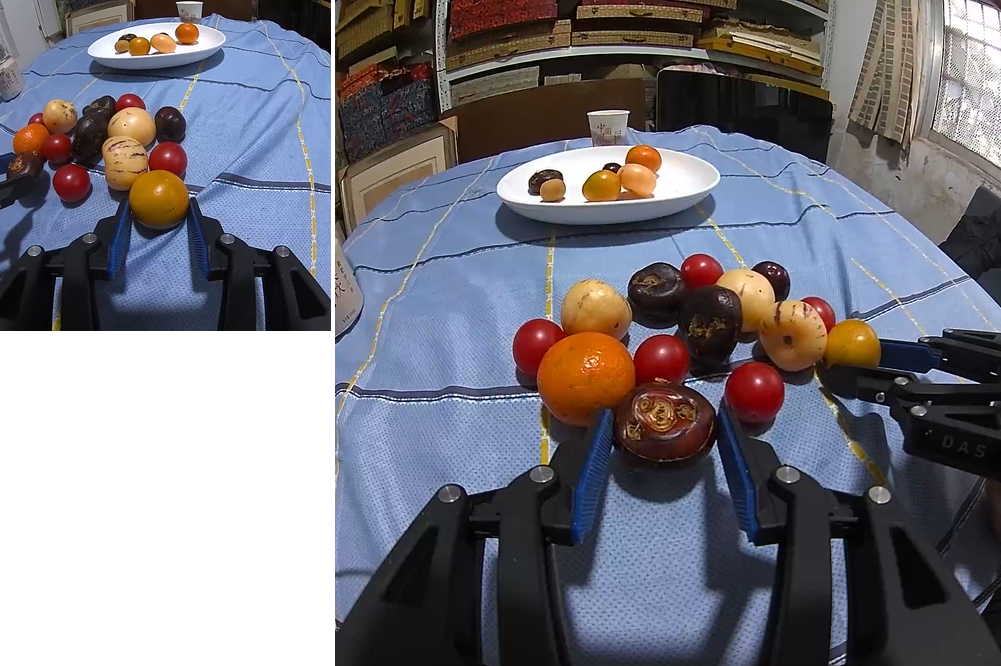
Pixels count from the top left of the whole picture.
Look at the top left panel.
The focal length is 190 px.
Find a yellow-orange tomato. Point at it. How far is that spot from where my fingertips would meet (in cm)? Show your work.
Where the fingertips would meet: pixel (160, 207), depth ≈ 12.9 cm
Yellow-orange tomato: pixel (159, 198), depth ≈ 10.4 cm
Forward = object depth - fingertip depth = 10.4 - 12.9 = -2.5 cm
Right of the fingertips ≈ -0.1 cm
Down from the fingertips ≈ -1.2 cm
Straight-line distance = sqrt(forward^2 + right^2 + down^2) = sqrt((-2.5)^2 + (-0.1)^2 + (-1.2)^2) = 2.8 cm
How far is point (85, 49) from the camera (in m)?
0.413
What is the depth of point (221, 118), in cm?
18.9
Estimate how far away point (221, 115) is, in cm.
19.2
